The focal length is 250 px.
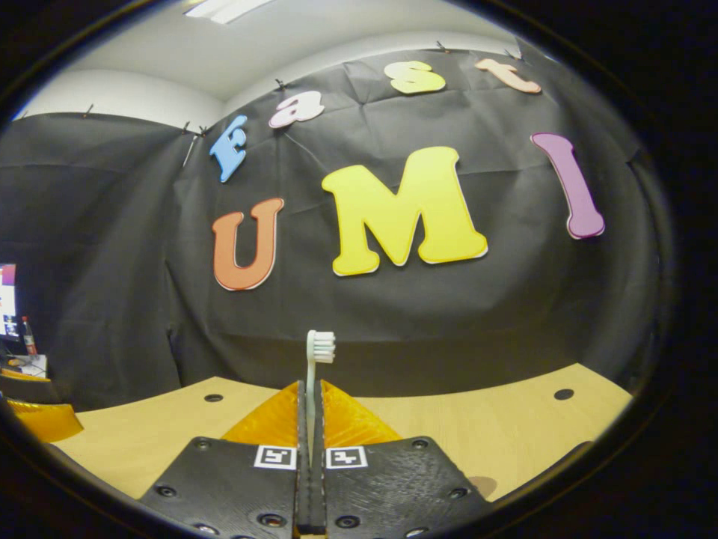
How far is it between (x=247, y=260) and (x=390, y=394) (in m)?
0.602

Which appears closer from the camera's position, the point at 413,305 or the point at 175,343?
the point at 413,305

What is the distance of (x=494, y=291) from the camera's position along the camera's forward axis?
450mm

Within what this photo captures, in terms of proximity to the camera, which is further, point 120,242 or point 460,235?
point 120,242

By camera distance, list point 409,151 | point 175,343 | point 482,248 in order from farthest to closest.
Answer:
point 175,343, point 409,151, point 482,248

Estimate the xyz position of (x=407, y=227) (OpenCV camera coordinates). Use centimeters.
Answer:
(11.6, -10.9, 54.8)

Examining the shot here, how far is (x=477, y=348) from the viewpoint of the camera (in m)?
0.454

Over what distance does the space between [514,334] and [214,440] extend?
21.72 inches

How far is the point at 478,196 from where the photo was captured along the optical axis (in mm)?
485

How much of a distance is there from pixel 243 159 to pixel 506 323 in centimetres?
107.1

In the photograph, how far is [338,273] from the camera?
590 mm

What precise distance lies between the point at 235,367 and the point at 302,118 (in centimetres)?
102.7

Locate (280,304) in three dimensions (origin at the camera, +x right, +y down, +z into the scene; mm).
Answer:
(-209, 107, 617)

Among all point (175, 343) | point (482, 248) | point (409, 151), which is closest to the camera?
point (482, 248)

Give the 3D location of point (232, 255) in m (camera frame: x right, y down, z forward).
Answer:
(-0.418, -0.056, 0.720)

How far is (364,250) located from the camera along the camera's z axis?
0.579m

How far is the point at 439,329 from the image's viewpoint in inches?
19.07

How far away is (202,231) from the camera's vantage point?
0.793 m

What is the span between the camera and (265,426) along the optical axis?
0.079 m

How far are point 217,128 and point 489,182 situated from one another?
4.315ft

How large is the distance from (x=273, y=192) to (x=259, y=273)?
1.022 feet

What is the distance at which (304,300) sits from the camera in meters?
0.598

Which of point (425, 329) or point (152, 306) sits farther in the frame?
point (152, 306)
